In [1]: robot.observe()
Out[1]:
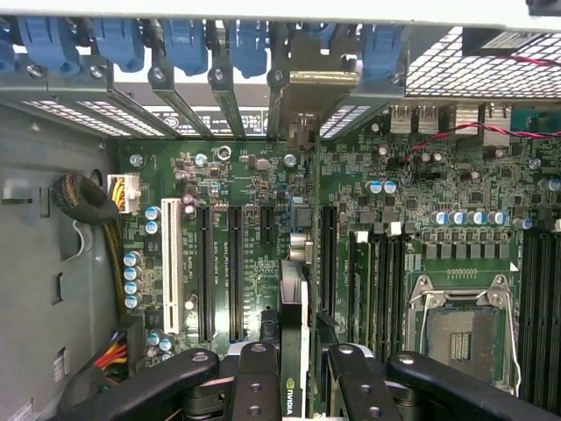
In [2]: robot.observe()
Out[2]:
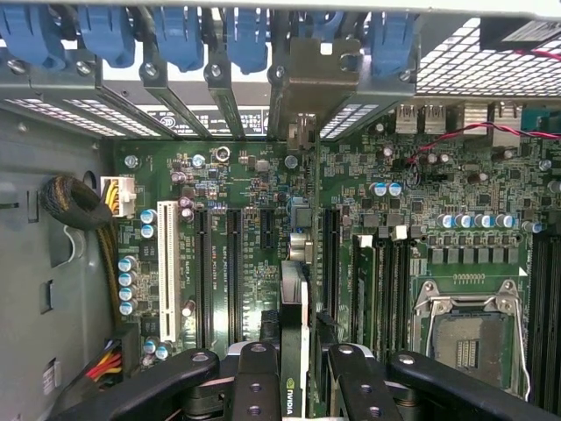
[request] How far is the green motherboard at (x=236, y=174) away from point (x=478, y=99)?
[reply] 143 mm
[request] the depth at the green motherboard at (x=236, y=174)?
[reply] 215 mm
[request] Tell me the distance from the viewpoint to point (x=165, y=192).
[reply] 213 mm
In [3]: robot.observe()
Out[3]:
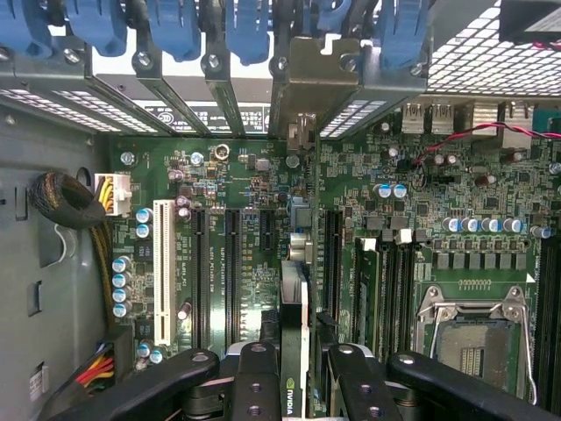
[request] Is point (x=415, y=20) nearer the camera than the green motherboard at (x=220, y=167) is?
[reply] yes
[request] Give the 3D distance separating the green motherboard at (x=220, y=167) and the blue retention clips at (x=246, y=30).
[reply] 124 mm
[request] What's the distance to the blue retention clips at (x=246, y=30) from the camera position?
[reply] 88 mm
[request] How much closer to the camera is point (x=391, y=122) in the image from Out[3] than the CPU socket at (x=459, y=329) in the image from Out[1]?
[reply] 32 mm
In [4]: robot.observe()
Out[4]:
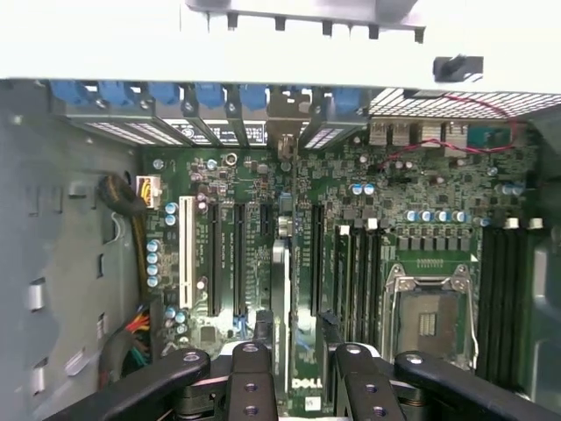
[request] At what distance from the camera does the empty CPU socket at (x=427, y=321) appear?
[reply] 281 mm
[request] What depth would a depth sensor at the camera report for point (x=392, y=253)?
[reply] 278 mm
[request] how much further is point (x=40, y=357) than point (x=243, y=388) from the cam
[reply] 72 mm
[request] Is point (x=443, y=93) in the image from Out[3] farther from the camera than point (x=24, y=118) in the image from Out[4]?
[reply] yes
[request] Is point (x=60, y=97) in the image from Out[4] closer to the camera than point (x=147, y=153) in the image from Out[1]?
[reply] yes
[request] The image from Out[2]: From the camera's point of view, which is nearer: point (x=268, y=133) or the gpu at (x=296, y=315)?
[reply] the gpu at (x=296, y=315)
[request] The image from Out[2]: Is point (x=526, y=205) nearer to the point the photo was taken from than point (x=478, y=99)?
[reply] no
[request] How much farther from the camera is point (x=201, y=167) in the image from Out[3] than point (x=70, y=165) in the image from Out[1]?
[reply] 31 mm
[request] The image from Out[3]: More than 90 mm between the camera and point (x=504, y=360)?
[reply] yes
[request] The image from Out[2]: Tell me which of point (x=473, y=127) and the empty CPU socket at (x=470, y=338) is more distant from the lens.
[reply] the empty CPU socket at (x=470, y=338)
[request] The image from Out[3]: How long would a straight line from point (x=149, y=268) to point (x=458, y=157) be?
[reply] 201 mm
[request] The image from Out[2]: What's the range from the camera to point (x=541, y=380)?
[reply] 232 mm
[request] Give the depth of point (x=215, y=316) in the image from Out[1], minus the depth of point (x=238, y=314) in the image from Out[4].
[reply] -46 mm
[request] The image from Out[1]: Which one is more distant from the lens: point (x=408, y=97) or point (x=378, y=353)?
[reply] point (x=378, y=353)
